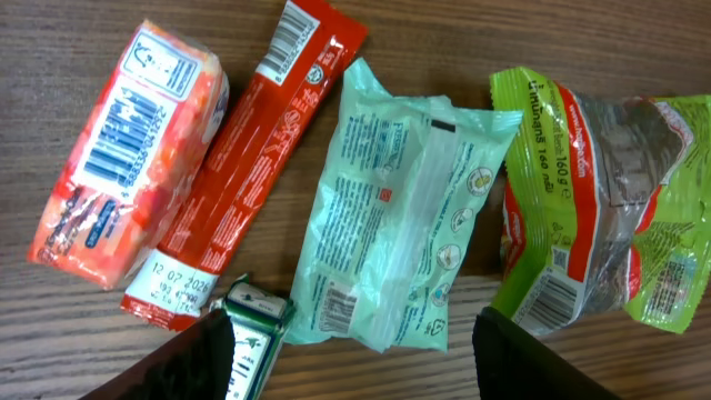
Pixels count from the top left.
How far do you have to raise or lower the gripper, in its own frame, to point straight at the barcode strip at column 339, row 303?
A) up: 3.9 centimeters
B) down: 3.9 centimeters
B) down: 3.9 centimeters
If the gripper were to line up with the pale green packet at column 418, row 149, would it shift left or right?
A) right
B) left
A) right
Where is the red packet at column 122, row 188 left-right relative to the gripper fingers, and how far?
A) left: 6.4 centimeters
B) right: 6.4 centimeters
A) left: 6.4 centimeters
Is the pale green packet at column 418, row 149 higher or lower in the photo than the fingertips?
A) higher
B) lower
A) higher
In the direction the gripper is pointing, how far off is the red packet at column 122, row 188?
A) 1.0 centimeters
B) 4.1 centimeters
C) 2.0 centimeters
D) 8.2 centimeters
C) 2.0 centimeters
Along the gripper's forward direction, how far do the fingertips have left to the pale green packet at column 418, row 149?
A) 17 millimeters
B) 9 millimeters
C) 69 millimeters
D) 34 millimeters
C) 69 millimeters
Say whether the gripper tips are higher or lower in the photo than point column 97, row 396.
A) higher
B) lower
A) higher
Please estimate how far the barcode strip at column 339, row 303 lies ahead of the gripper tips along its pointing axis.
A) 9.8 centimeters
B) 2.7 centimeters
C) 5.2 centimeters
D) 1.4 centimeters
C) 5.2 centimeters
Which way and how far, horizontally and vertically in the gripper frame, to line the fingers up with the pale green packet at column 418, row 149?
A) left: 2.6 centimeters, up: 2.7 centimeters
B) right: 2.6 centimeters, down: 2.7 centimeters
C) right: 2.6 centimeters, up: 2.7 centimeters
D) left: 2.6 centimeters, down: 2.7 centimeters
C) right: 2.6 centimeters, up: 2.7 centimeters
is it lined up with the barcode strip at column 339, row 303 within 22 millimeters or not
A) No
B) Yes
A) No
